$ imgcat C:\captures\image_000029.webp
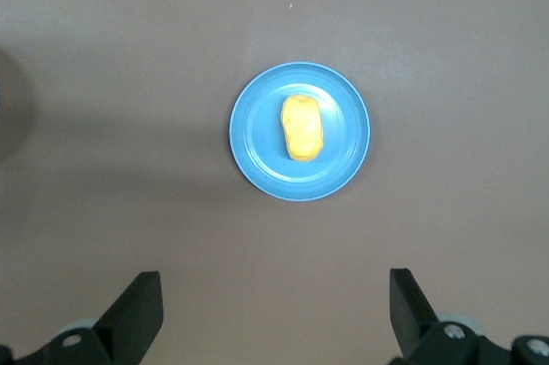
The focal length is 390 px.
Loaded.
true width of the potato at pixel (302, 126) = 5.2 centimetres
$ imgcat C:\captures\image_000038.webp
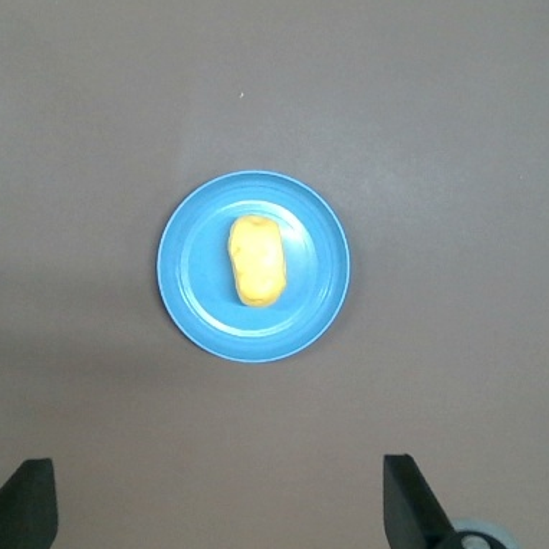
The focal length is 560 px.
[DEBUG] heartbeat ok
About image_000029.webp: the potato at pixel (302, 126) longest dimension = 9.1 centimetres
